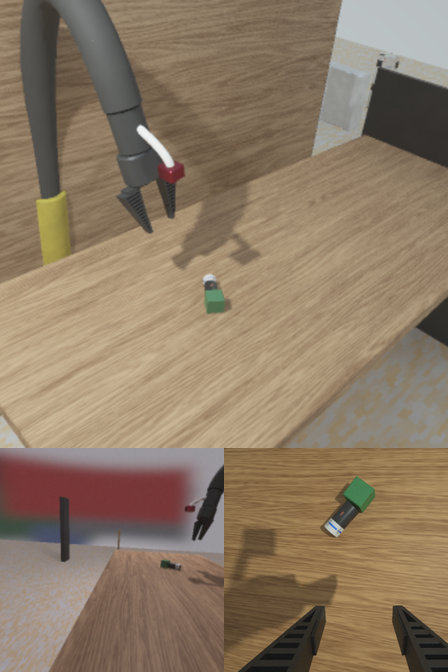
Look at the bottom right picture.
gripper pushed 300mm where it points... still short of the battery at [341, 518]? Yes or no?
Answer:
No.
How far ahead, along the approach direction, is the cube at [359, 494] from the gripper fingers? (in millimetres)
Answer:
130mm.
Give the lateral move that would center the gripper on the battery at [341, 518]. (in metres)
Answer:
Left: 0.024m.
